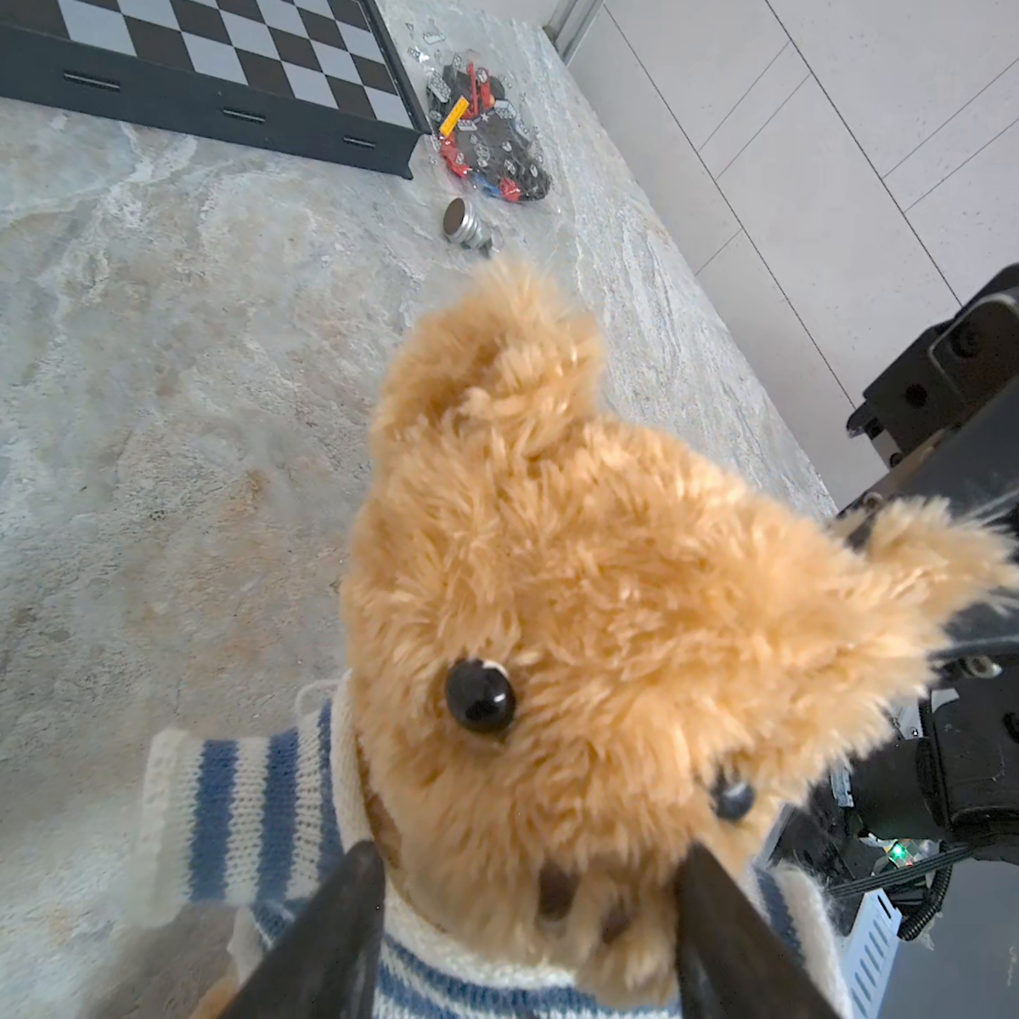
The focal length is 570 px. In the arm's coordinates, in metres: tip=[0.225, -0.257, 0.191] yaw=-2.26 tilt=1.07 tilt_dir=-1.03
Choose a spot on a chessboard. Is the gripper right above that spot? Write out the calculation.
Chessboard: pixel (283, 76)
Spot straight below the gripper: (518, 872)
Gap right in the picture ≈ -0.086 m
Gap up in the picture ≈ 0.401 m
Picture right, in the arm's axes = (cos(yaw), sin(yaw)) = (cos(-2.26), sin(-2.26)) = (-0.636, -0.772)
Picture up, in the arm's axes = (-sin(yaw), cos(yaw)) = (0.772, -0.636)
Move = gap right × picture right + gap up × picture up = -0.086 × (-0.636, -0.772) + 0.401 × (0.772, -0.636) = (0.364, -0.189) m
New position = tip + move = (0.225, -0.257) + (0.364, -0.189) = (0.589, -0.446) m
Distance to move = √(0.364² + (-0.189)²) = 0.410 m
Lined up (within 0.02 m)? 0.410 ≥ 0.02, so no
